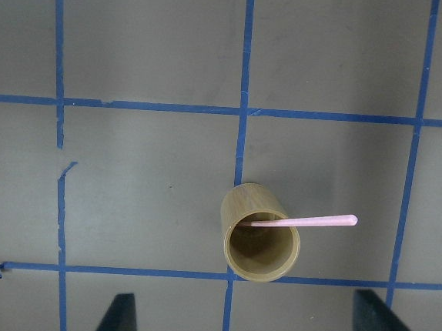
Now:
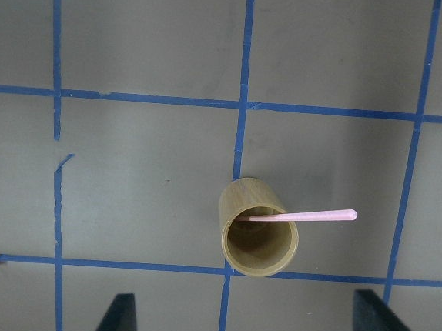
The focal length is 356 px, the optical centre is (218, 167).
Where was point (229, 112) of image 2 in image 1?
[229, 119]
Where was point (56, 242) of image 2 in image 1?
[60, 249]
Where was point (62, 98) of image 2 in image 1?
[65, 107]
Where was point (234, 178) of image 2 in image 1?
[235, 183]
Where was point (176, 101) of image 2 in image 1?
[178, 109]
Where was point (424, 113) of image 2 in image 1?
[424, 117]
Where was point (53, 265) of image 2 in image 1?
[57, 272]
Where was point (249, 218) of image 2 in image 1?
[251, 224]
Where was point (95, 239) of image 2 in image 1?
[99, 245]
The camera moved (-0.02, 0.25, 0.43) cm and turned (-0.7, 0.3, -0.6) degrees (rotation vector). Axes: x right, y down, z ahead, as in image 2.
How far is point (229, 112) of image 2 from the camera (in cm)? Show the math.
In image 1: (229, 119)
Lens distortion: small
Corrected for the turn = (229, 119) rotated by (0.7, -0.3, 0.6) degrees = (228, 115)
Shift in y = 115 - 112 = 3 px, too small to triangulate
Estimated depth: about 47.6 cm
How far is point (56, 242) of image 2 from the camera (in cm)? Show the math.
In image 1: (60, 249)
Lens distortion: small
Corrected for the turn = (60, 249) rotated by (0.7, -0.3, 0.6) degrees = (57, 243)
Shift in x = 57 - 56 = 1 px, too small to triangulate
Estimated depth: about 50.9 cm
